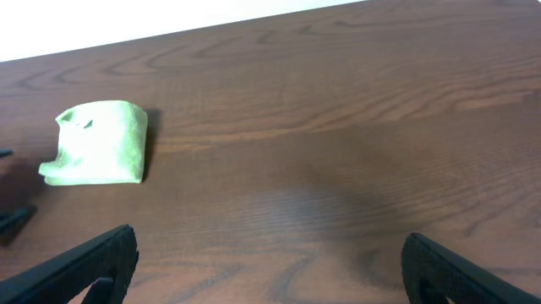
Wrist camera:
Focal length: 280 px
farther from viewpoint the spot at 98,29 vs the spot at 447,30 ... spot at 98,29
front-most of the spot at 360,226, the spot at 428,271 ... spot at 428,271
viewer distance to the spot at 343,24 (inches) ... 22.1
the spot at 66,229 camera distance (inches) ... 14.8
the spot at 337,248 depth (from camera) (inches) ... 12.5
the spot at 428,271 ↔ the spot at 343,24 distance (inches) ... 22.6
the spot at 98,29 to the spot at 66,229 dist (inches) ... 18.5
